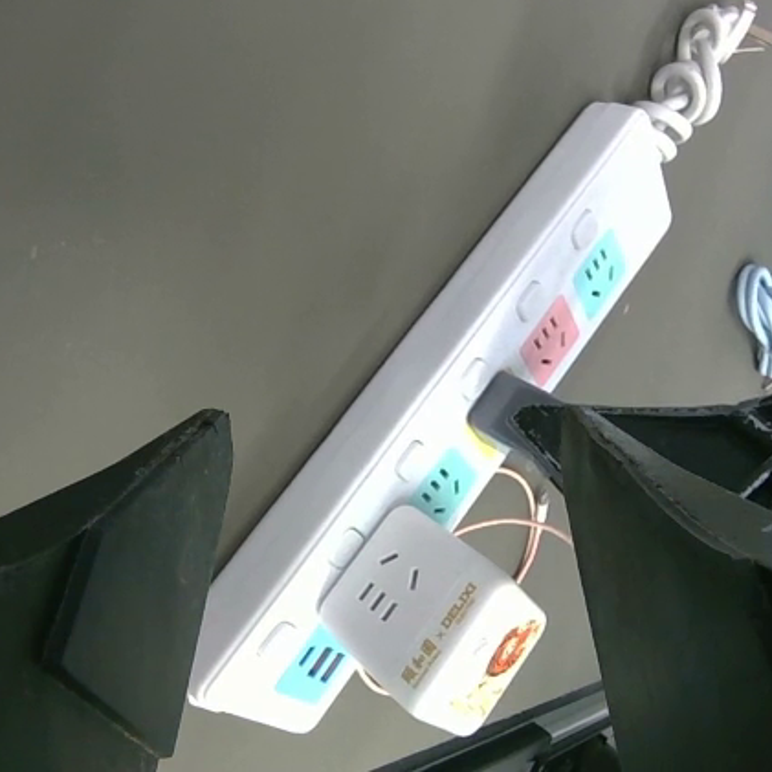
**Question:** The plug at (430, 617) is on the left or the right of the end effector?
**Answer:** Right.

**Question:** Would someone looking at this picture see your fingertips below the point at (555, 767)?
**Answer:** No.

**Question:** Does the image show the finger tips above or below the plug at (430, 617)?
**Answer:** Above.

